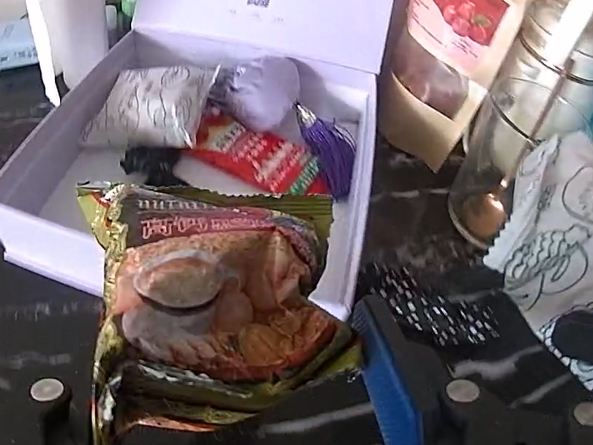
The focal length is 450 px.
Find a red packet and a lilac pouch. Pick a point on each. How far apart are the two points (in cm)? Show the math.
Red packet: at (262, 157), depth ≈ 39.3 cm
Lilac pouch: at (262, 88), depth ≈ 39.9 cm
Offset across the image ≈ 6.3 cm
Depth offset = 39.9 − 39.3 = 0.6 cm
Distance = √(offset across the image² + depth offset²) = √(6.3² + 0.6²) = 6.3 cm
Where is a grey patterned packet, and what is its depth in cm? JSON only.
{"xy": [145, 110], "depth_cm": 37.0}
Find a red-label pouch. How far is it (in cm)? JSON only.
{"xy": [452, 29], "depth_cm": 34.6}
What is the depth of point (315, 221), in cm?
12.8
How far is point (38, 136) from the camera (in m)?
0.324
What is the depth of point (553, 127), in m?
0.327
